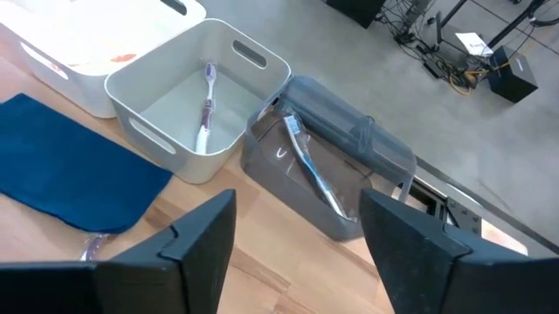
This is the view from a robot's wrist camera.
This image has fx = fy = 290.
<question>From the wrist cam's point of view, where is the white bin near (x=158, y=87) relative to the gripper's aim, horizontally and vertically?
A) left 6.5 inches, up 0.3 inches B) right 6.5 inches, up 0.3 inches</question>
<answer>A) left 6.5 inches, up 0.3 inches</answer>
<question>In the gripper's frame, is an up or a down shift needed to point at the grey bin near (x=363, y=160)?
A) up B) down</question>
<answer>B) down</answer>
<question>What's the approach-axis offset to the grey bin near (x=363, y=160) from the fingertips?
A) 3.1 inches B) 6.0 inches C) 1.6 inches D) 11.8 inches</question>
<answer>D) 11.8 inches</answer>
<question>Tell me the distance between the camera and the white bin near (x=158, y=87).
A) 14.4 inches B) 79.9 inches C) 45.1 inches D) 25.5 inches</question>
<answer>A) 14.4 inches</answer>
